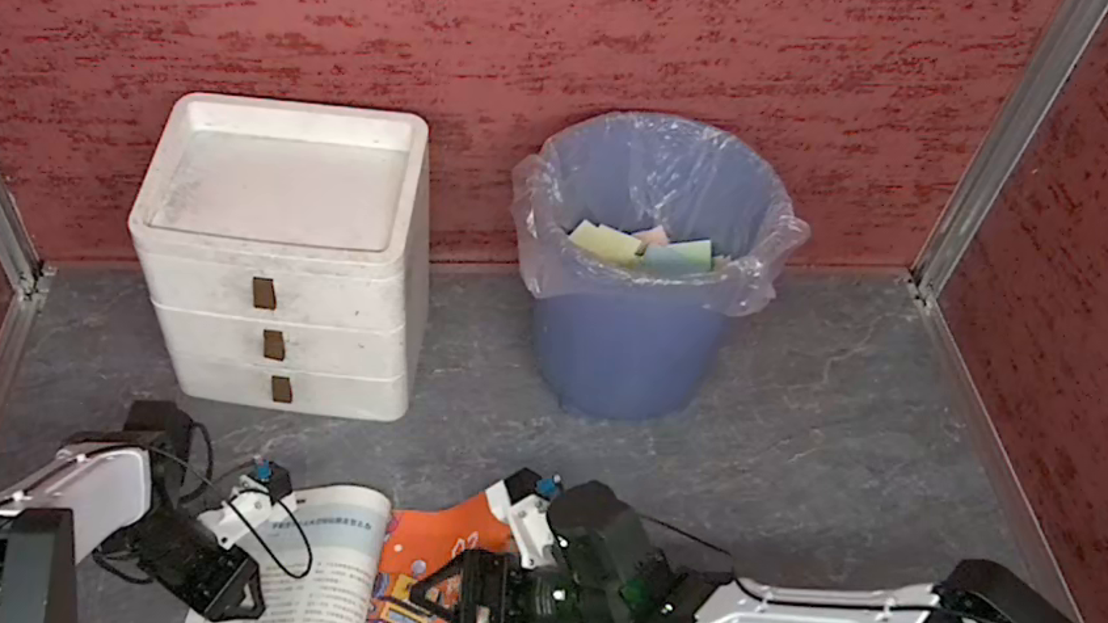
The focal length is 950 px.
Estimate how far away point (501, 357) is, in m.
1.159
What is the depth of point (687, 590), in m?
0.703
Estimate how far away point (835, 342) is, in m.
1.162
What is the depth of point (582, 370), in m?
0.978
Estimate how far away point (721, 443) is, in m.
1.071
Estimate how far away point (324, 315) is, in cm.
95.3
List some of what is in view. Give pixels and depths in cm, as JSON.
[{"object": "blue plastic trash bin", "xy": [640, 281], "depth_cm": 84.5}, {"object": "white three-drawer storage box", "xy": [289, 268], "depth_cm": 90.8}]
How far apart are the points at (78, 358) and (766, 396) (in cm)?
82.2
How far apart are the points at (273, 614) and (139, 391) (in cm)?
33.9
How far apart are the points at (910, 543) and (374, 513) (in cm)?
56.3
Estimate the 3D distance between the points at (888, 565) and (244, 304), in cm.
70.9
